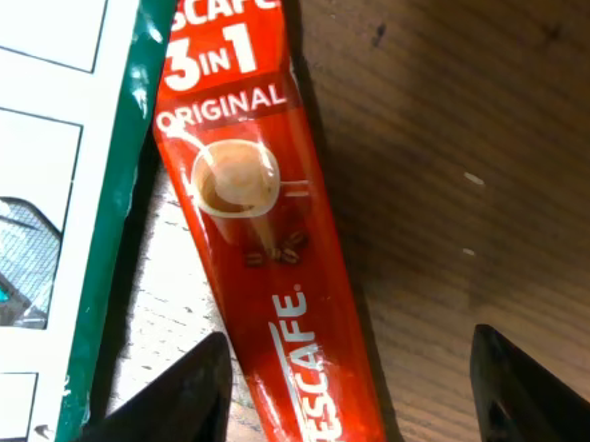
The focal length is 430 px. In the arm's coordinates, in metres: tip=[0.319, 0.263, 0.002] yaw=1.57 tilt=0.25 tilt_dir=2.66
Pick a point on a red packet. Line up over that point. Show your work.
Red packet: at (231, 131)
Going straight down, the gripper lands at: (340, 368)
Offset right in the image ≈ -0.020 m
Offset up in the image ≈ 0.051 m
Image right, in the arm's axes = (cos(yaw), sin(yaw)) = (cos(1.57), sin(1.57)) = (0.001, 1.000)
Image up, in the arm's axes = (-sin(yaw), cos(yaw)) = (-1.000, 0.001)
Move = offset right × image right + offset up × image up = -0.020 × (0.001, 1.000) + 0.051 × (-1.000, 0.001) = (-0.051, -0.020) m
New position = tip + move = (0.319, 0.263) + (-0.051, -0.020) = (0.268, 0.243) m
Length of the move = √((-0.051)² + (-0.020)²) = 0.055 m
Lined up already (within 0.02 m)? 0.055 ≥ 0.02, so no
